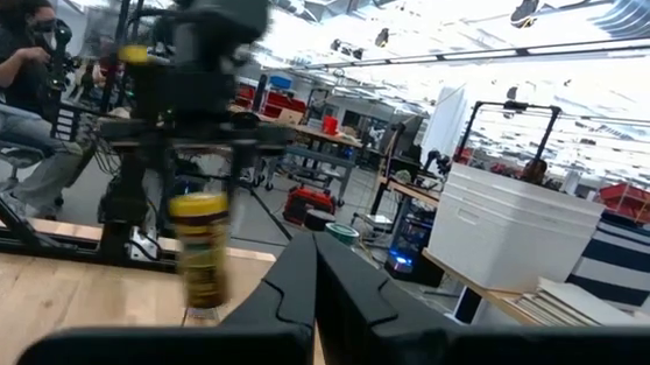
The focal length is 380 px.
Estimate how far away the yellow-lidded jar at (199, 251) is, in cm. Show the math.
Real size ~ 11.3 cm
Edge pixels: (199, 192), (199, 308)
Apparent size = 308 - 192 = 116 px
Depth = focal length * real size / apparent size = 380 * 11.3 / 116 = 37.0 cm
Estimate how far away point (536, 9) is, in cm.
344.8
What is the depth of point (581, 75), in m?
4.190
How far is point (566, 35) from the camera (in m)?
3.682
